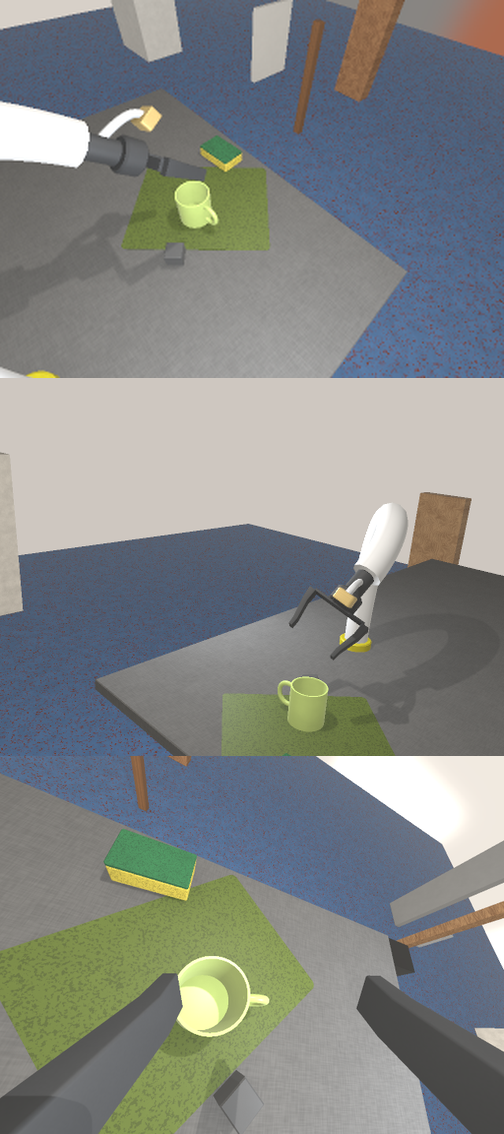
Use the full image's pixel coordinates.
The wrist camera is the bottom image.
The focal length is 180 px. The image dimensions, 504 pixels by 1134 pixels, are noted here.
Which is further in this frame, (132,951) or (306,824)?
(306,824)

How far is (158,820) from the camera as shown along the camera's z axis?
140.6cm

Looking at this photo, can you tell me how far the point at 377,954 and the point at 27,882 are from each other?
2.028 ft

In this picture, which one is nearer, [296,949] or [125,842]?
[125,842]

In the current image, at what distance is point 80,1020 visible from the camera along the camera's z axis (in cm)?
19.6

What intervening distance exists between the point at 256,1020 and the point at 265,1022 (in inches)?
0.56

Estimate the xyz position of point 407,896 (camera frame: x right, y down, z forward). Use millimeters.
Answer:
(1782, -555, 2095)

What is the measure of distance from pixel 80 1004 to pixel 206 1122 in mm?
191

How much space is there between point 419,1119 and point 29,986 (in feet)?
1.923

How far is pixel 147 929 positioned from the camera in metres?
0.256

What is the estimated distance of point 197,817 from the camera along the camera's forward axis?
1.577m

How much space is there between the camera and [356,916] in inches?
75.51

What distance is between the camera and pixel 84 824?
0.280 m

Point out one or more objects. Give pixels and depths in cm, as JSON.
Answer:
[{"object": "block", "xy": [238, 1101], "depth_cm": 19.3}, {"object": "sponge", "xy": [150, 864], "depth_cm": 25.5}, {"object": "mug", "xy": [214, 996], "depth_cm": 25.3}]

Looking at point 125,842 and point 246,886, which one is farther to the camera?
point 246,886

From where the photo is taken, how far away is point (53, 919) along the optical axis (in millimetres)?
221

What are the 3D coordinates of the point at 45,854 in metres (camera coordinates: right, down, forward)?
(-0.275, -0.120, 0.244)

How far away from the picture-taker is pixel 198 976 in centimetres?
25.5
